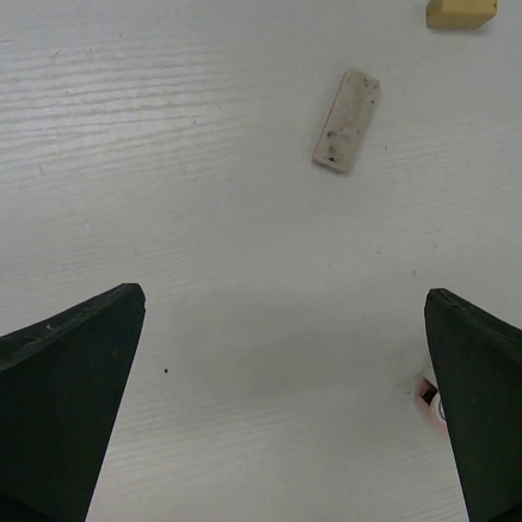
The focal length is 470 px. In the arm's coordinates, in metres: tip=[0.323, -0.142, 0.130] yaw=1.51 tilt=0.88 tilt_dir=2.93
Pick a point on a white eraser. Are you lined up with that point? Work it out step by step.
White eraser: pixel (347, 121)
Where the gripper would land if it went straight down: (252, 268)
Offset right in the image ≈ 0.049 m
Offset up in the image ≈ 0.080 m
Image right, in the arm's axes = (cos(yaw), sin(yaw)) = (cos(1.51), sin(1.51)) = (0.061, 0.998)
Image up, in the arm's axes = (-sin(yaw), cos(yaw)) = (-0.998, 0.061)
Move = offset right × image right + offset up × image up = 0.049 × (0.061, 0.998) + 0.080 × (-0.998, 0.061) = (-0.077, 0.054) m
Target = tip + move = (0.323, -0.142) + (-0.077, 0.054) = (0.246, -0.088) m
Length of the move = √((-0.077)² + 0.054²) = 0.094 m
Lined up (within 0.02 m)? 0.094 ≥ 0.02, so no
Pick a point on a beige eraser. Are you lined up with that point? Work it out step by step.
Beige eraser: pixel (461, 8)
Where the gripper would land if it went straight down: (252, 268)
Offset right in the image ≈ 0.108 m
Offset up in the image ≈ 0.141 m
Image right, in the arm's axes = (cos(yaw), sin(yaw)) = (cos(1.51), sin(1.51)) = (0.061, 0.998)
Image up, in the arm's axes = (-sin(yaw), cos(yaw)) = (-0.998, 0.061)
Move = offset right × image right + offset up × image up = 0.108 × (0.061, 0.998) + 0.141 × (-0.998, 0.061) = (-0.134, 0.116) m
Target = tip + move = (0.323, -0.142) + (-0.134, 0.116) = (0.189, -0.026) m
Length of the move = √((-0.134)² + 0.116²) = 0.177 m
Lined up (within 0.02 m)? 0.177 ≥ 0.02, so no
